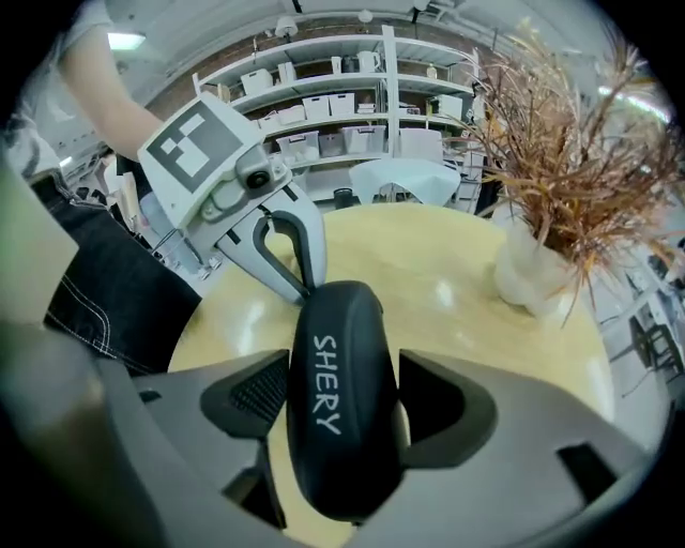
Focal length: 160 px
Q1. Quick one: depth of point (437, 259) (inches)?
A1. That's 7.8 in.

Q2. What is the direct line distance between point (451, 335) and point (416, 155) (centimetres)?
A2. roughly 185.9 cm

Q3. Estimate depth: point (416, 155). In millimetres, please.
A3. 1356 mm or so.

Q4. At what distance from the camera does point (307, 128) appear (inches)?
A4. 60.7 in.

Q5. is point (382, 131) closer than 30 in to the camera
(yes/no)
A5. no

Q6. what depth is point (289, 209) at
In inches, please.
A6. 5.2 in.

